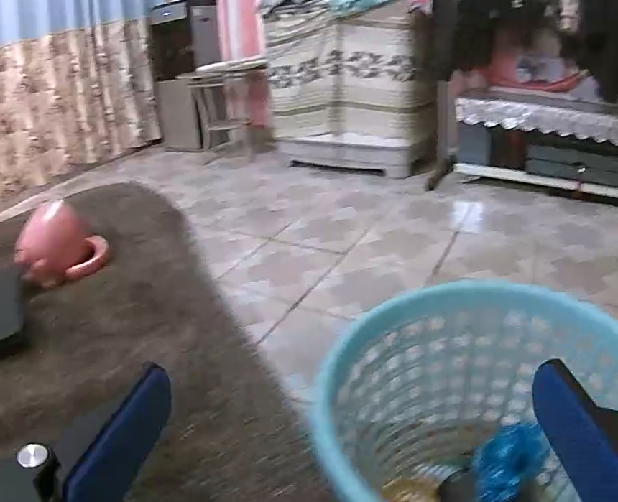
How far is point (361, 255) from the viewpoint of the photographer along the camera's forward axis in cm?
144.3

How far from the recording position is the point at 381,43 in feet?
5.817

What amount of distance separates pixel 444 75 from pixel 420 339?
1565mm

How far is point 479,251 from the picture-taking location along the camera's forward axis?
1398 millimetres

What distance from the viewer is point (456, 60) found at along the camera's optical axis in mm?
1619

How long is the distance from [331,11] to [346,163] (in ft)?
2.442

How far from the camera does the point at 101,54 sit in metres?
2.489

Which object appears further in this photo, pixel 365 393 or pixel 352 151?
pixel 352 151

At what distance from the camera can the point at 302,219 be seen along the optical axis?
172.9 centimetres

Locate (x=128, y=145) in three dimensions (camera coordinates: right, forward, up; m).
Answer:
(-1.285, 2.881, 0.727)

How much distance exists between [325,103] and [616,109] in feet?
4.546

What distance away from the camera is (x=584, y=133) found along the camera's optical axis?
1558mm

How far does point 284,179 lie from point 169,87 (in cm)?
124.3

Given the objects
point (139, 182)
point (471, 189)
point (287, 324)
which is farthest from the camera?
point (139, 182)

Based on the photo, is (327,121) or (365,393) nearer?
(365,393)

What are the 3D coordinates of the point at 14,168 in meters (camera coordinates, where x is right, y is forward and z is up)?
(-1.807, 2.225, 0.474)

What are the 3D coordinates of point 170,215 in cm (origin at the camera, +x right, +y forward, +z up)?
(-19.0, 58.4, 4.7)

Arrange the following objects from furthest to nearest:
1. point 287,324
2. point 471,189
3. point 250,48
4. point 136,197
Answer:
point 250,48 → point 471,189 → point 287,324 → point 136,197

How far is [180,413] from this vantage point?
25.5cm

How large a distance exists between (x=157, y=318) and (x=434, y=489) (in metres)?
0.313

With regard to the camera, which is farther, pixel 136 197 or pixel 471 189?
pixel 471 189

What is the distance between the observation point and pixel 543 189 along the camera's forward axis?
5.957ft

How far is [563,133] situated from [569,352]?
165.8 cm
